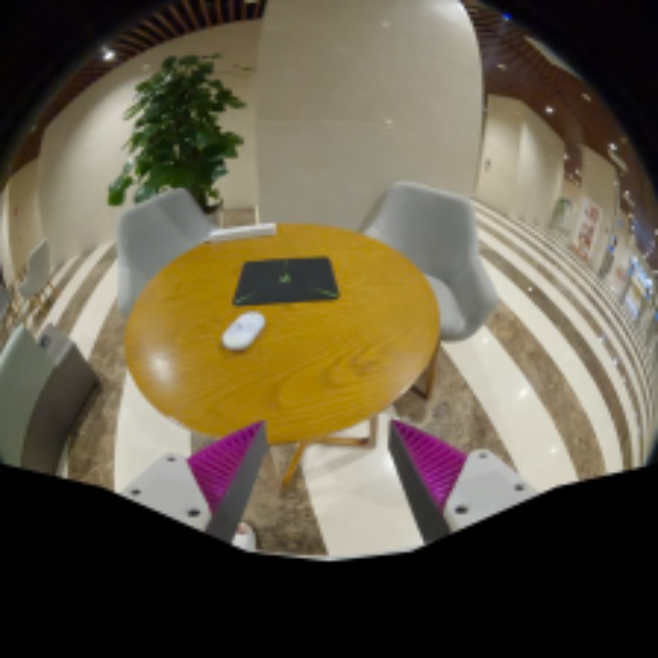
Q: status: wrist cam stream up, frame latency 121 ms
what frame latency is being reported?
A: The reported frame latency is 121 ms.
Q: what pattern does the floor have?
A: Light and brown stripes
Q: Do you think the white mouse seen at (x=242, y=333) or the surface at (x=512, y=324) is closer to the camera?
A: The white mouse seen at (x=242, y=333).
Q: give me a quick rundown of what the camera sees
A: A round wooden table stands in a lobby-like indoor space, with a dark mat, a white rounded object and a long white item on top. Grey chairs sit around it and a leafy green plant is behind. Two gripper fingers with magenta ribbed pads reach in from the bottom.
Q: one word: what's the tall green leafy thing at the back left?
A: Plant
Q: Seen from the camera, which is farther off, the surface at (x=254, y=327) or the white seat seen at (x=459, y=306)?
A: The white seat seen at (x=459, y=306).
Q: Tell me how far into the scene the surface at (x=151, y=392) sits, measured from the camera.
A: Approximately 0.382 metres.
